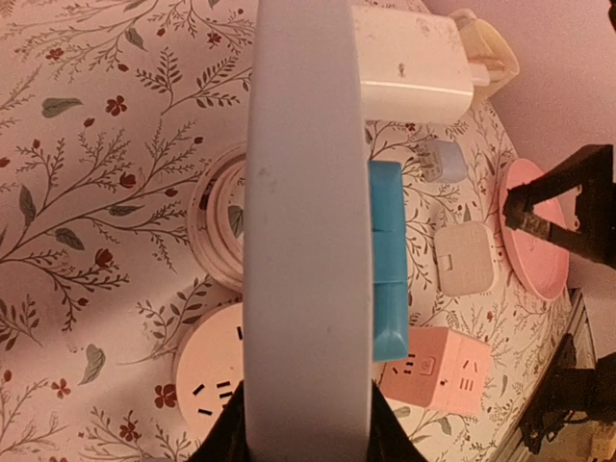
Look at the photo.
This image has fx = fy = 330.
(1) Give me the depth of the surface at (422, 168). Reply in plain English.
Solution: It's about 0.313 metres away.
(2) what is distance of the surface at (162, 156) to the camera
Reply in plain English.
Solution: Approximately 0.208 metres.
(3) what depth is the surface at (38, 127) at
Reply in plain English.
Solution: Roughly 0.170 metres from the viewpoint.
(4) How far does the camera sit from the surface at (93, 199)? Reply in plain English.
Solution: The surface at (93, 199) sits about 0.181 metres away.
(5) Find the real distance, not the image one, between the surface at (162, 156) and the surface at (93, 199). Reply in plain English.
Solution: Looks like 0.056 metres.
